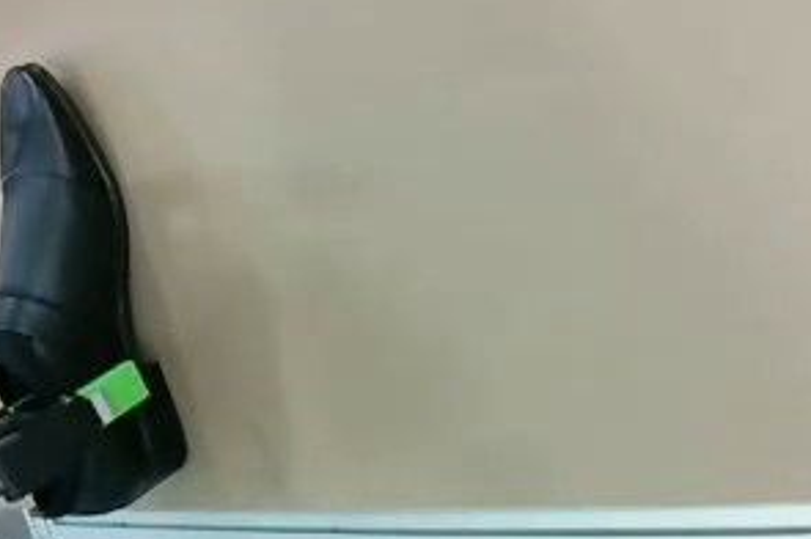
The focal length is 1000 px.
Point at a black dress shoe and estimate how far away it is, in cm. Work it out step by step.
Location: (59, 325)
Endpoints: (0, 95), (110, 510)
Size in pixels = sqrt((110 - 0)^2 + (510 - 95)^2) = 429 px
Physical size: about 26.2 cm
Depth = focal length * physical size / size in pixels = 1000 * 26.2 / 429 = 61.1 cm
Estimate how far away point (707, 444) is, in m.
0.389
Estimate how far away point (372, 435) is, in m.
0.514
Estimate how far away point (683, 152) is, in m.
0.353
